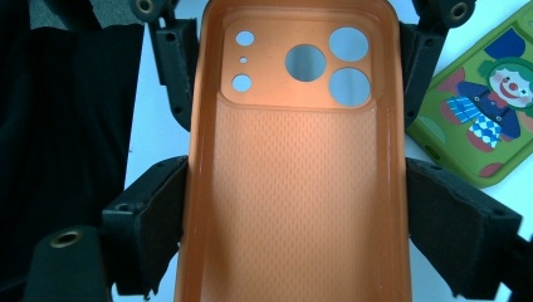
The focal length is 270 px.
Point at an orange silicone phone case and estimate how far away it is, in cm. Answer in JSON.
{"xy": [294, 220], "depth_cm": 8.6}
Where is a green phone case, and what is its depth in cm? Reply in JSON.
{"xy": [470, 128], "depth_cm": 17.4}
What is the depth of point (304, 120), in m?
0.094
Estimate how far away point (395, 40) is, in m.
0.091
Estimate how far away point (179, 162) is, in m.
0.081
